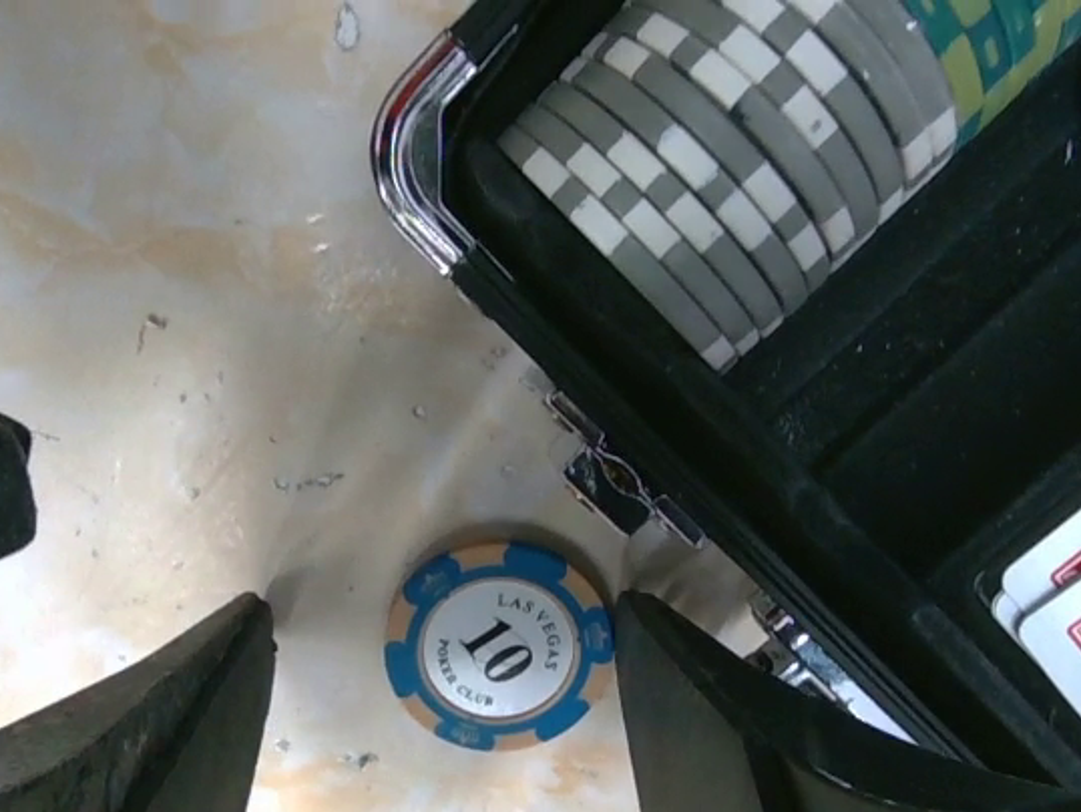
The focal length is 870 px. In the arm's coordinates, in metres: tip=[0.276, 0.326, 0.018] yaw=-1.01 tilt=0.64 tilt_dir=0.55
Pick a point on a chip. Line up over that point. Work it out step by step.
Chip: pixel (497, 622)
Spot straight below the gripper: (447, 605)
Offset right in the picture ≈ 0.009 m
Offset up in the picture ≈ -0.003 m
Picture right, in the arm's axes = (cos(yaw), sin(yaw)) = (cos(-1.01), sin(-1.01)) = (0.532, -0.847)
Picture up, in the arm's axes = (-sin(yaw), cos(yaw)) = (0.847, 0.532)
Move = offset right × picture right + offset up × picture up = 0.009 × (0.532, -0.847) + (-0.003) × (0.847, 0.532) = (0.002, -0.009) m
New position = tip + move = (0.276, 0.326) + (0.002, -0.009) = (0.278, 0.317) m
Distance to move = √(0.002² + (-0.009)²) = 0.009 m
Lined up already (within 0.02 m)? 0.009 < 0.02, so yes
